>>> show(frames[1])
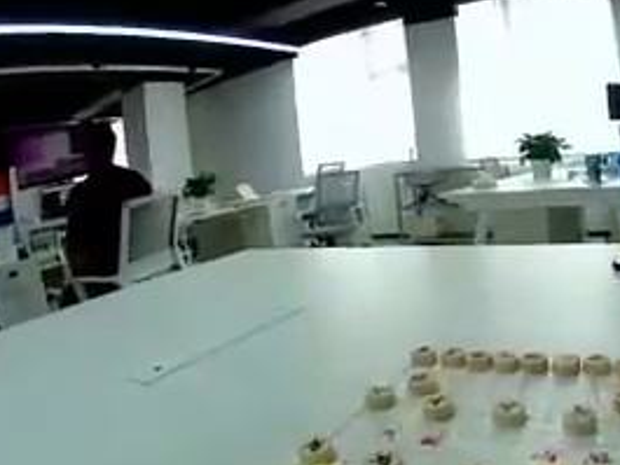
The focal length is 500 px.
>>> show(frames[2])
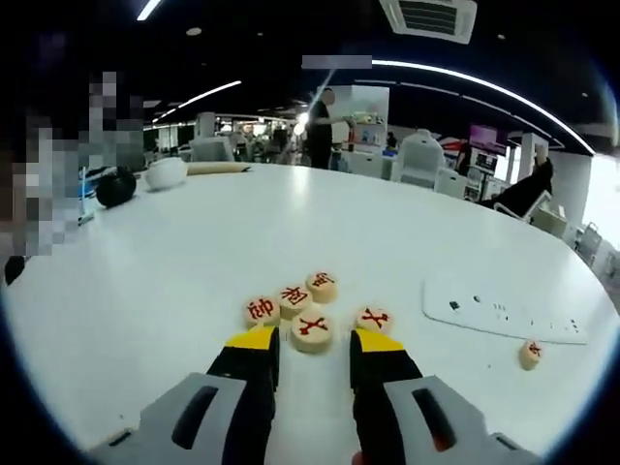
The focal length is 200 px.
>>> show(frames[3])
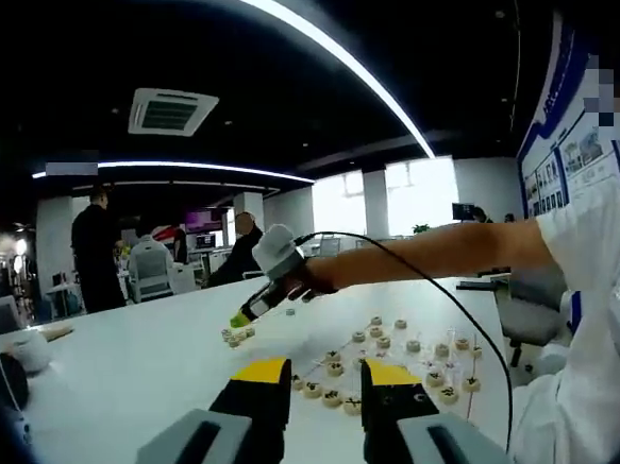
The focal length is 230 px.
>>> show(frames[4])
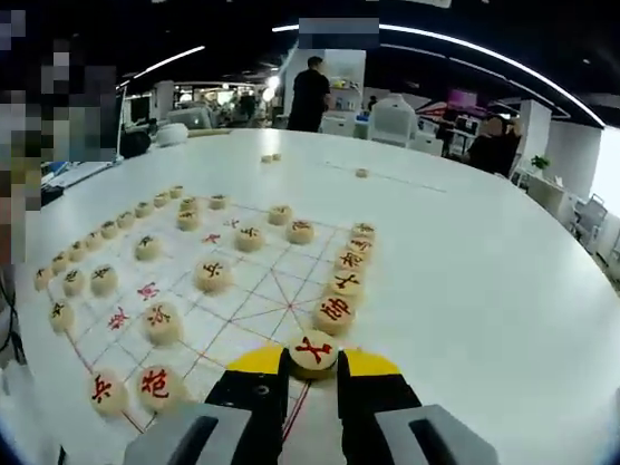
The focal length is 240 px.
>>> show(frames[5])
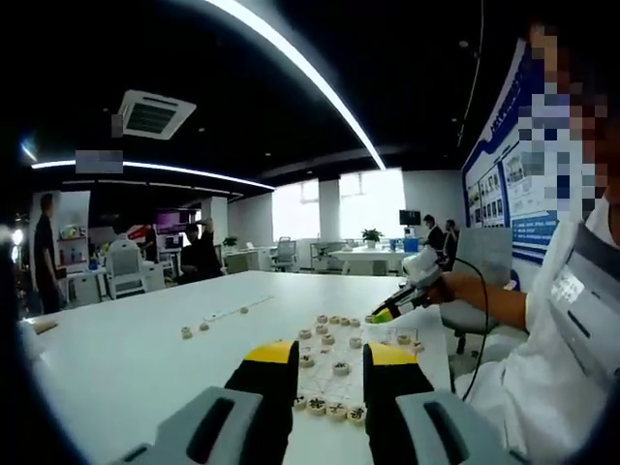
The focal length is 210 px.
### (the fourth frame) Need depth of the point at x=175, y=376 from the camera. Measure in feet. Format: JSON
{"result_ft": 0.3}

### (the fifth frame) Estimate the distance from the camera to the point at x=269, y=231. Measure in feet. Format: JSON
{"result_ft": 20.1}

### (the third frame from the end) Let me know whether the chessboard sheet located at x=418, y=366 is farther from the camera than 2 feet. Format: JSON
{"result": false}

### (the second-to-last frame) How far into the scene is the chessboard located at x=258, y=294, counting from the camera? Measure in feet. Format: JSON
{"result_ft": 0.5}

